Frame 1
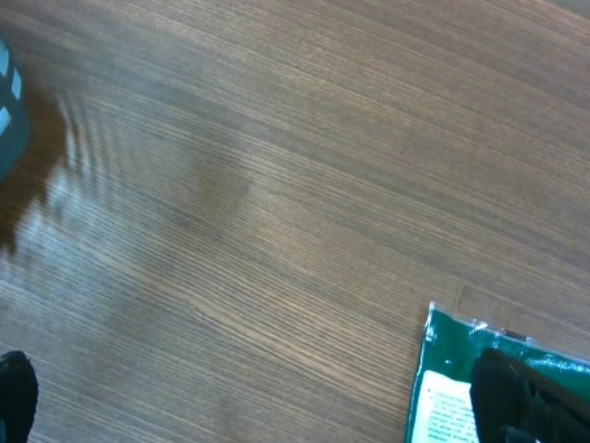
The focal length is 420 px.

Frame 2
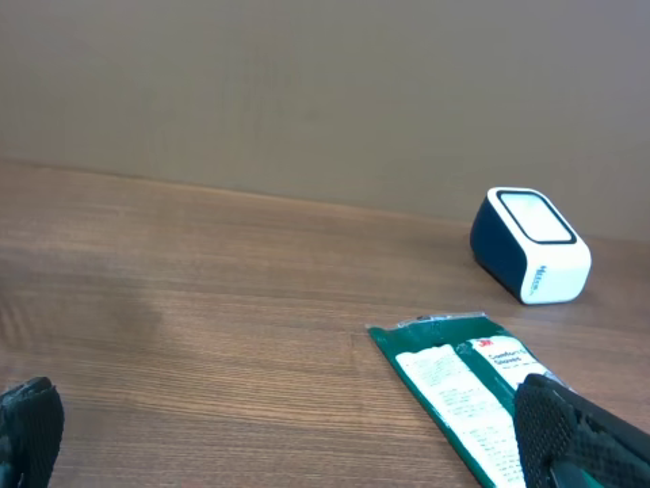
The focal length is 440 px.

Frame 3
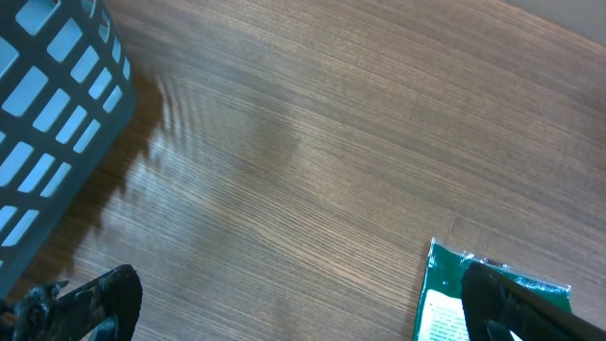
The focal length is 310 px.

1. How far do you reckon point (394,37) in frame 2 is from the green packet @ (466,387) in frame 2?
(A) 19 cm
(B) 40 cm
(B)
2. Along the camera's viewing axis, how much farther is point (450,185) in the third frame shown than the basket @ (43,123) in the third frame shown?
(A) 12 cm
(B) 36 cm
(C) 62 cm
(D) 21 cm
(A)
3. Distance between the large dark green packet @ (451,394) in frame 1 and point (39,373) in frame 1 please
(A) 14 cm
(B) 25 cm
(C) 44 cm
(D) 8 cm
(B)
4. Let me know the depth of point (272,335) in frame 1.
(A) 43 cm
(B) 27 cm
(B)
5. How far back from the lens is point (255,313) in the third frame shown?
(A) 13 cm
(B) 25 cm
(B)
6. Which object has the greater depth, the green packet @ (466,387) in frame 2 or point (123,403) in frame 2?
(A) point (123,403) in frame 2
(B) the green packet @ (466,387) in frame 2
(B)
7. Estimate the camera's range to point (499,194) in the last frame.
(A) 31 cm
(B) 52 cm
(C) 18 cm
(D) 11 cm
(A)
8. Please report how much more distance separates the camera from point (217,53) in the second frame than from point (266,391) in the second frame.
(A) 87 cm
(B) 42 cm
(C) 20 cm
(C)
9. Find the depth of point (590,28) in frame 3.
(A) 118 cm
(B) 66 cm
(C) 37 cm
(C)
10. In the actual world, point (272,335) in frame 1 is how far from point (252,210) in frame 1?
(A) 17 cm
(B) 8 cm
(B)
